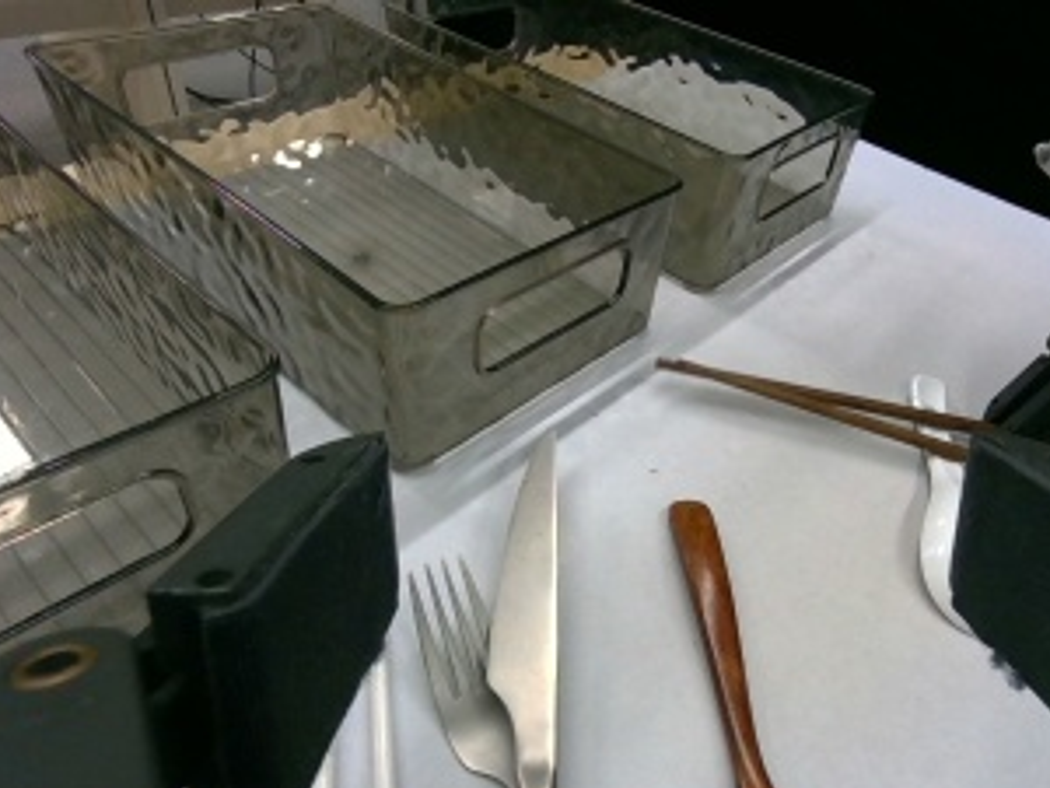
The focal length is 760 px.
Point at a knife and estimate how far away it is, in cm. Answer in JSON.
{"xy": [526, 611], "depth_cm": 23.2}
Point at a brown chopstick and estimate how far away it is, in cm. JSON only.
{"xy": [820, 401], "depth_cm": 34.3}
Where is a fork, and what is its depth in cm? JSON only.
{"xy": [474, 712], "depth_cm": 21.8}
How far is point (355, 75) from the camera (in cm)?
43.7
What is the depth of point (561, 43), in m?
0.56
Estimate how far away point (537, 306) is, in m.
0.37
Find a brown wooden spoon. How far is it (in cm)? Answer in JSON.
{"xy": [715, 611], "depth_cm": 24.8}
